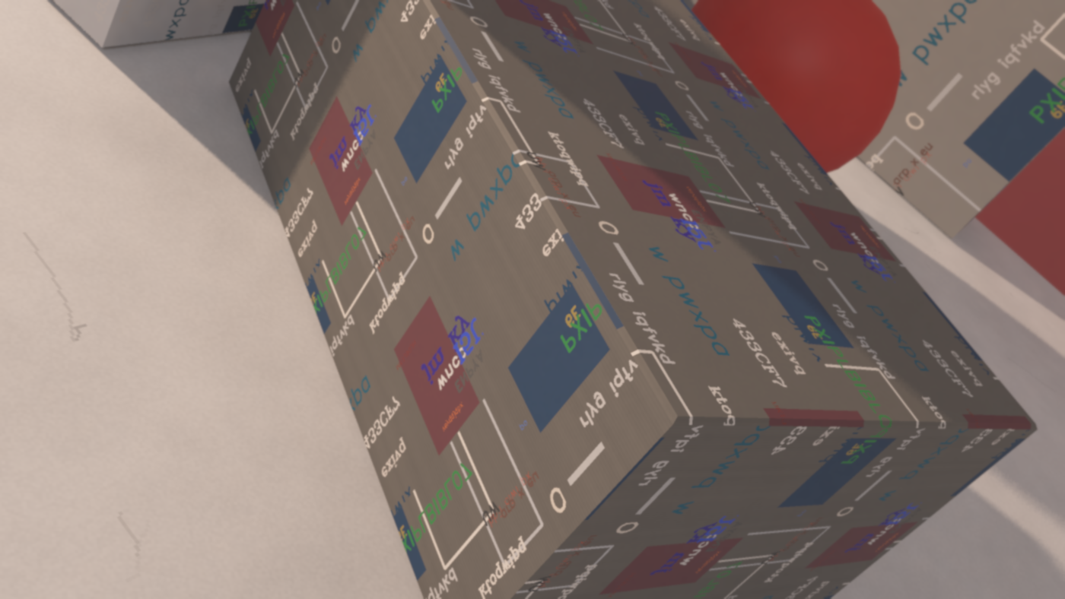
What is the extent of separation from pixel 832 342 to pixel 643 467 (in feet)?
0.18

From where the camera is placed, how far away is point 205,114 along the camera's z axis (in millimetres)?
249

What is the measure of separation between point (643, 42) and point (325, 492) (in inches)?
4.98

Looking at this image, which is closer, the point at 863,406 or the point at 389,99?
the point at 863,406

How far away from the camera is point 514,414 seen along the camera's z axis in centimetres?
16.7

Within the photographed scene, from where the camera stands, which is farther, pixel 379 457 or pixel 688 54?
pixel 688 54

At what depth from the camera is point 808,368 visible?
0.17m

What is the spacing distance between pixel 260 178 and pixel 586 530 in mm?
128

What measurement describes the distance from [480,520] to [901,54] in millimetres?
387

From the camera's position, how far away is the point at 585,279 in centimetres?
15.7

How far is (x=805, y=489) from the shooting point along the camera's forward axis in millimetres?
180

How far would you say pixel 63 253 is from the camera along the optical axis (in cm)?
19.5

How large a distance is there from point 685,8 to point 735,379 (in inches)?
6.18

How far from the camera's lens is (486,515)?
6.69 inches

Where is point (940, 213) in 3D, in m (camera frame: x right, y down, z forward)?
(0.188, -0.040, 0.491)

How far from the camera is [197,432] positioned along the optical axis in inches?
7.16

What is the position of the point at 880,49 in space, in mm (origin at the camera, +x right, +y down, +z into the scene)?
(119, -86, 365)

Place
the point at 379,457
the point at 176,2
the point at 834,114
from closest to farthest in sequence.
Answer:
the point at 379,457 < the point at 176,2 < the point at 834,114

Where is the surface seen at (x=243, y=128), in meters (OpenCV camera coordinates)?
(-0.069, -0.041, 0.254)

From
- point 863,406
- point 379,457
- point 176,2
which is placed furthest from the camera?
point 176,2

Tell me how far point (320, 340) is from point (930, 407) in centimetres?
11.7

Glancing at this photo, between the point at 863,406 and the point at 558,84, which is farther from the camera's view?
the point at 558,84

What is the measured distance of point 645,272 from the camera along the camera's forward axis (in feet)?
0.54
